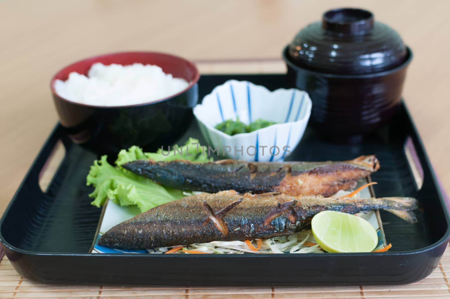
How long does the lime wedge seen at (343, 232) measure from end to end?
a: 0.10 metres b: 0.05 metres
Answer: b
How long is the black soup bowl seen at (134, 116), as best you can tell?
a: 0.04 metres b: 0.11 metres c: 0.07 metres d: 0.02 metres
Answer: b
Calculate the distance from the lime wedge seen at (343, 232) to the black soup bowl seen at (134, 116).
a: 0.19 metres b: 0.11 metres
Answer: a
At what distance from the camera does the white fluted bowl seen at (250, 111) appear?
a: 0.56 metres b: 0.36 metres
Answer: a
